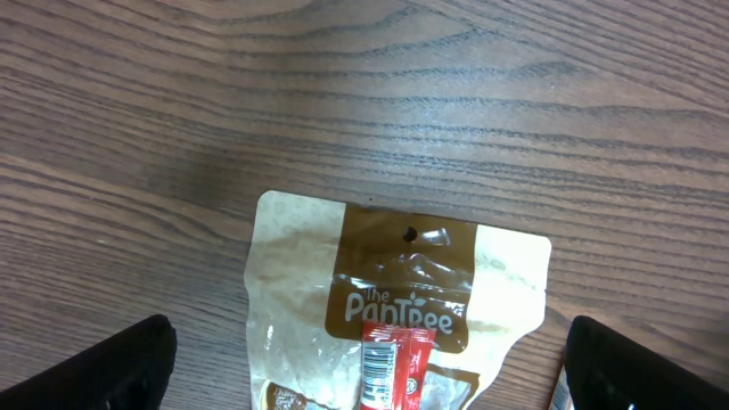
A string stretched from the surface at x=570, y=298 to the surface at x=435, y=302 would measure 87mm.
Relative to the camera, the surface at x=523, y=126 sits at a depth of 188mm.
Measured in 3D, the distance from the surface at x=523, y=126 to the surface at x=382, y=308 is 115mm.
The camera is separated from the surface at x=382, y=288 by 180mm.
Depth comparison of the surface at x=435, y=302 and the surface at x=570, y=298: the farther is the surface at x=570, y=298.
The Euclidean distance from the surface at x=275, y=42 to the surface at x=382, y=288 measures 128mm.
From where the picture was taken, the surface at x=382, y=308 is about 177mm away.
